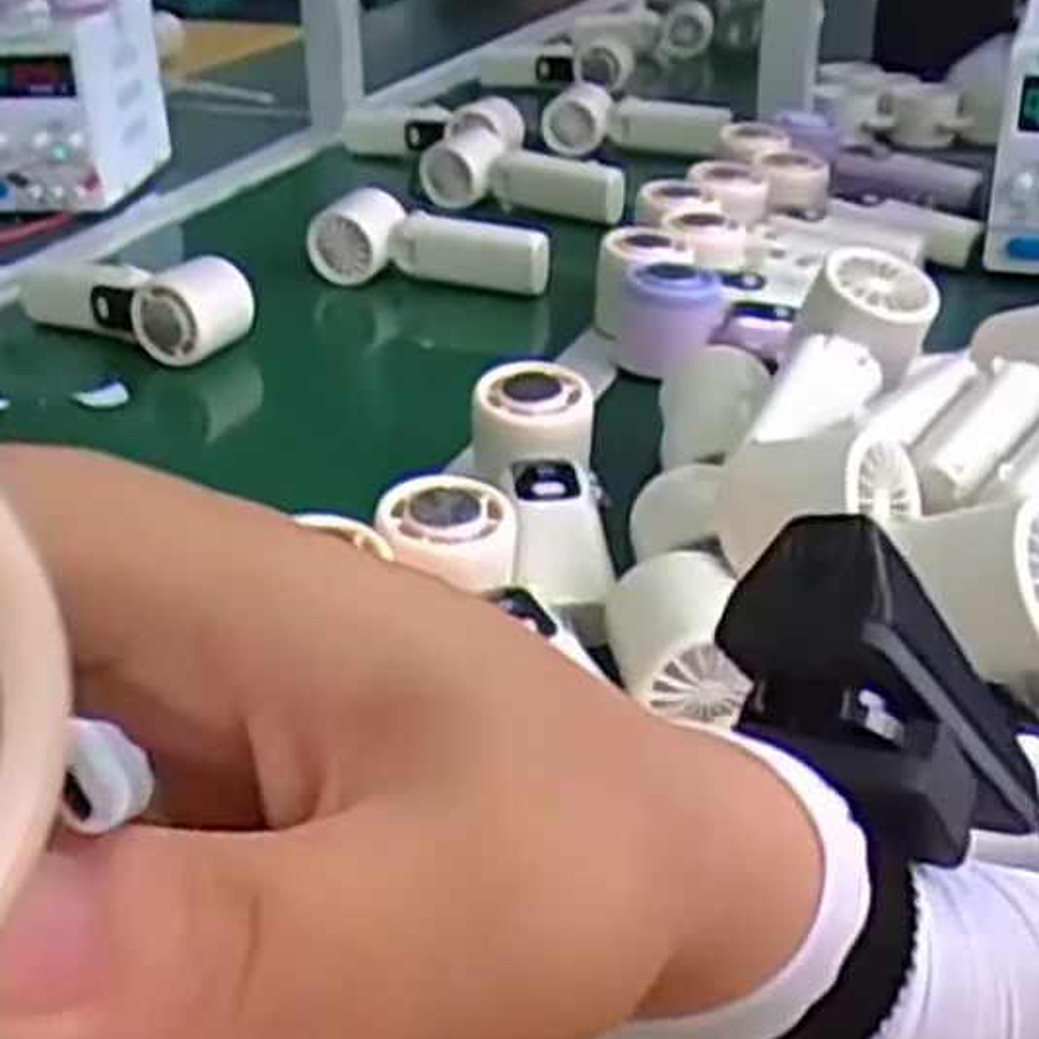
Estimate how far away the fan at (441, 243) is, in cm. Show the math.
Edge pixels: (305, 237), (549, 249)
Physical size ≈ 17.3 cm
Size in pixels = sqrt((549 - 305)^2 + (249 - 237)^2) = 244 px
Focal length ≈ 1390 px
Distance from the camera = focal length * physical size / size in pixels = 1390 * 17.3 / 244 = 98.6 cm
